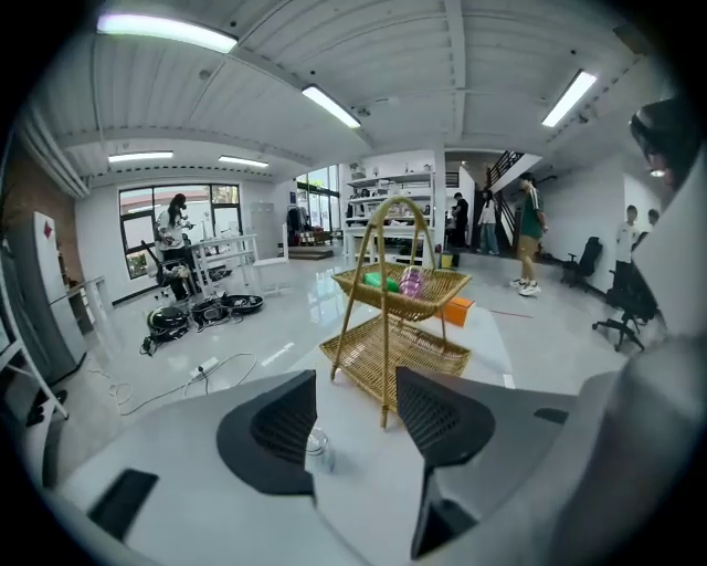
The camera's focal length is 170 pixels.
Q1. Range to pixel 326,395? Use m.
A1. 0.28

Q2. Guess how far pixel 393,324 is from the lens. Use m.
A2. 0.44

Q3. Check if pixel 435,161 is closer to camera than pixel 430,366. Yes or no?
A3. no

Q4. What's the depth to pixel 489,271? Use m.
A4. 2.87

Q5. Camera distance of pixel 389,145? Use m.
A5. 3.02

